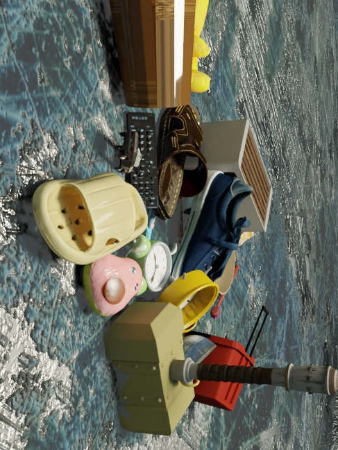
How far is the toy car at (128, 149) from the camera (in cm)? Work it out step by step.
Opposite edges: (130, 131), (128, 173)
Physical size across the view ≈ 6.2 cm
Apparent size = √((130 − 128)² + (173 − 131)²) = 42 px
Focal length ≈ 640 px
Depth = focal length × physical size ÷ apparent size = 640 × 6.2 ÷ 42 = 94.5 cm
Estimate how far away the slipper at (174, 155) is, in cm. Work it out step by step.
Opposite edges: (171, 107), (170, 218)
Physical size across the view ≈ 19.2 cm
Apparent size = √((171 − 170)² + (218 − 107)²) = 111 px
Depth = focal length × physical size ÷ apparent size = 640 × 19.2 ÷ 111 = 110.7 cm
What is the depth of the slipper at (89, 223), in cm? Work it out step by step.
Opposite edges: (34, 218), (147, 218)
Physical size across the view ≈ 15.0 cm
Apparent size = 147 − 34 = 113 px
Depth = focal length × physical size ÷ apparent size = 640 × 15.0 ÷ 113 = 85.0 cm
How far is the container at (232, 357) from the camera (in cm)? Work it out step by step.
Opposite edges: (262, 306), (231, 411)
Physical size across the view ≈ 21.1 cm
Apparent size = √((262 − 231)² + (411 − 306)²) = 109 px
Depth = focal length × physical size ÷ apparent size = 640 × 21.1 ÷ 109 = 123.9 cm
